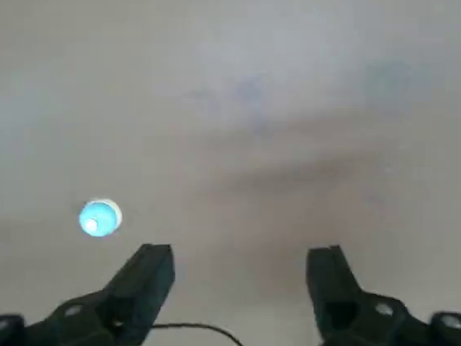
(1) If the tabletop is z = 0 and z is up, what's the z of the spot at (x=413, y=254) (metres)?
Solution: 0.000
